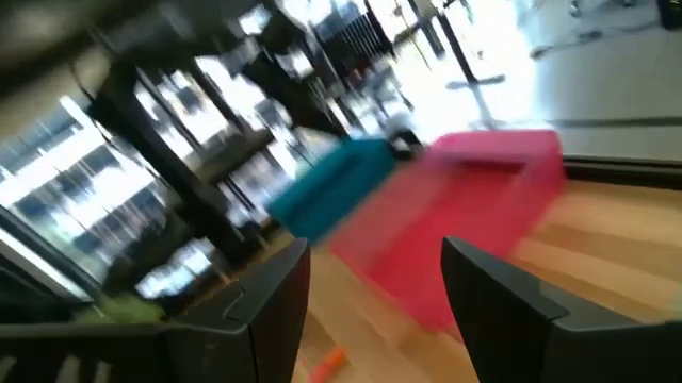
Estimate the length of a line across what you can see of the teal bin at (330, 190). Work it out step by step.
Actual size ≈ 24.8 cm
Edges: (287, 229), (383, 140)
Size in the image = √((383 − 287)² + (229 − 140)²) = 131 px
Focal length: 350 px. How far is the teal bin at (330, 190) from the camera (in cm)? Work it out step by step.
Distance from the camera = focal length × actual size ÷ size in the image = 350 × 24.8 ÷ 131 = 66.3 cm
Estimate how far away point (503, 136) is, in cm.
43.7
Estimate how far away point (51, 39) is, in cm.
227.9
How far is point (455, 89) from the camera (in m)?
3.38
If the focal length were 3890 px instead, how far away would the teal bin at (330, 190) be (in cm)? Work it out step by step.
Distance from the camera = focal length × actual size ÷ size in the image = 3890 × 24.8 ÷ 131 = 736.4 cm
